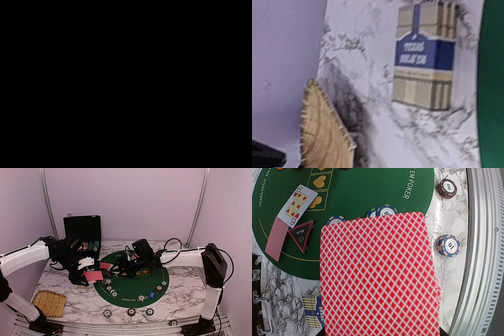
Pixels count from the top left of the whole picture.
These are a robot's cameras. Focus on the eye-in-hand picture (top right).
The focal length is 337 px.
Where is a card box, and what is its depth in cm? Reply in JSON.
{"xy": [426, 54], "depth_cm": 27.2}
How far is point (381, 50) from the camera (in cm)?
37.6
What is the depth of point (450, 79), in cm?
27.5
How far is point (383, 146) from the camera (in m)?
0.38
